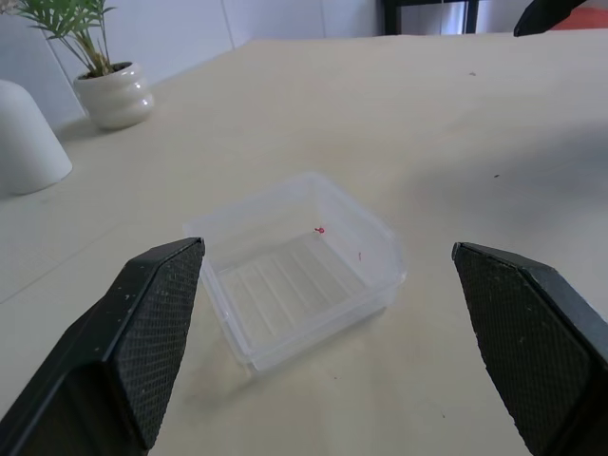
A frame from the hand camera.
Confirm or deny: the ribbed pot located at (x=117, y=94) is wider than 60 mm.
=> Yep
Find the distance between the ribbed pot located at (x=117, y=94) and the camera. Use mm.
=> 560
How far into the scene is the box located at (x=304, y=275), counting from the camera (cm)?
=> 25.3
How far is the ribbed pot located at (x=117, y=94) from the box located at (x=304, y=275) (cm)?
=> 47.8
